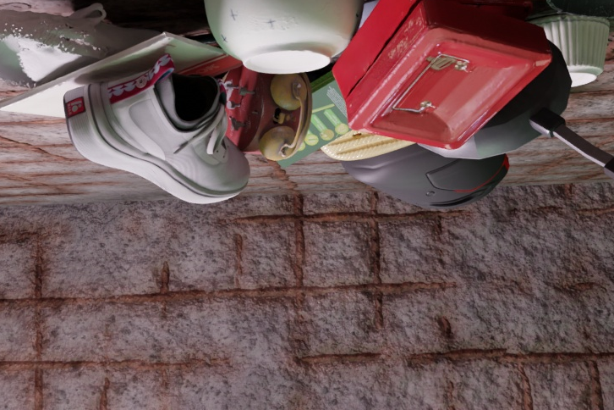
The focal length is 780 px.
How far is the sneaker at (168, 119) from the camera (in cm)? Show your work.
Edges: (65, 124), (227, 124)
Physical size across the view ≈ 16.5 cm
Size in pixels = 227 - 65 = 162 px
Depth = focal length · physical size / size in pixels = 780 · 16.5 / 162 = 79.4 cm
